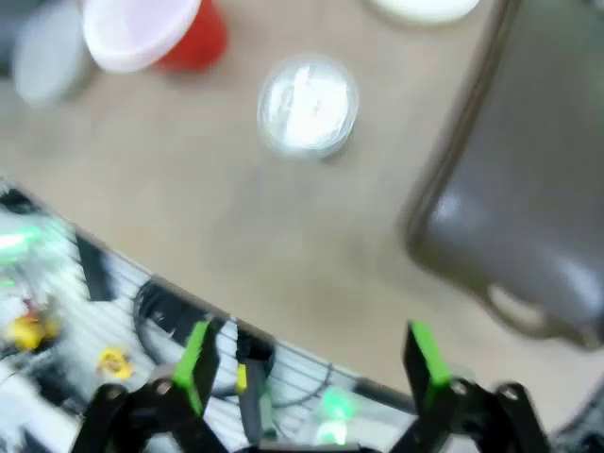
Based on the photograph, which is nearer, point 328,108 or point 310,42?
point 328,108

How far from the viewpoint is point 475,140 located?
10.24 inches

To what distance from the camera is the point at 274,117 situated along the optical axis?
0.174 meters

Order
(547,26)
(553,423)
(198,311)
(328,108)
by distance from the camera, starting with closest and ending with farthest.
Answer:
(328,108)
(547,26)
(553,423)
(198,311)

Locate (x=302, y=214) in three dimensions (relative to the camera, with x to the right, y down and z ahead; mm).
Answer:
(0, -16, 299)

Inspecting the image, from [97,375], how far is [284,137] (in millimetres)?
642

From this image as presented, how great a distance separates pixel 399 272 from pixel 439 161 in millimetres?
104

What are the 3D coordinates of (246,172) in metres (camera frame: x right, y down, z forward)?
(-0.050, -0.054, 0.298)

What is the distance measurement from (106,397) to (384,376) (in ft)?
0.957

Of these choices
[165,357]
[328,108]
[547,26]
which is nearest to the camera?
[328,108]

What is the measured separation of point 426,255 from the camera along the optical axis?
0.889 feet

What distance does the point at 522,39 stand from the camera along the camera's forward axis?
23.5 cm

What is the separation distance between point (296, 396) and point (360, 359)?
240 mm

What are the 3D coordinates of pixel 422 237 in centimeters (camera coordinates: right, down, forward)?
(10.1, 0.3, 27.7)

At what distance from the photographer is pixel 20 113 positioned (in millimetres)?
318

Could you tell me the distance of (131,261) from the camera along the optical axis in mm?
331

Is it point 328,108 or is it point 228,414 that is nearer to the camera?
point 328,108

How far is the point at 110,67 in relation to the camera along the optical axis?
19.4cm

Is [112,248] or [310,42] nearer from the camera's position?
[310,42]

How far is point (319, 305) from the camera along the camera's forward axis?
1.026ft

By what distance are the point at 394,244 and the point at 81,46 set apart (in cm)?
39.7

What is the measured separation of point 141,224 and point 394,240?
247 millimetres

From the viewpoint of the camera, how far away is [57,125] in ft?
1.028
